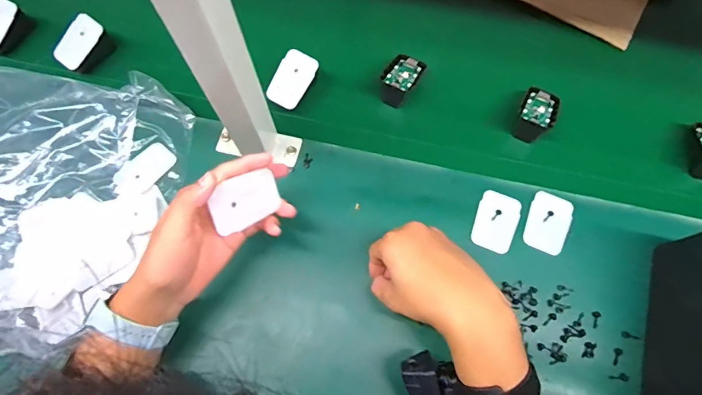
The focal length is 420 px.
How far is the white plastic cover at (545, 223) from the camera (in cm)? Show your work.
Edges: (558, 196), (538, 250)
True span ≈ 6.4 cm
Span in pixels = √((558 − 538)² + (250 − 196)²) = 58 px
Distance = focal length × true span ÷ span in pixels = 420 × 6.4 ÷ 58 = 46.3 cm
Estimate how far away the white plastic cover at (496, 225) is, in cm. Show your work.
Edges: (505, 194), (486, 248)
True span ≈ 6.5 cm
Span in pixels = √((505 − 486)² + (248 − 194)²) = 57 px
Distance = focal length × true span ÷ span in pixels = 420 × 6.5 ÷ 57 = 47.9 cm
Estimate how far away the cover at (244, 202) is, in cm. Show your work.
Edges: (209, 214), (278, 190)
True span ≈ 6.4 cm
Span in pixels = √((278 − 209)² + (214 − 190)²) = 73 px
Distance = focal length × true span ÷ span in pixels = 420 × 6.4 ÷ 73 = 36.8 cm
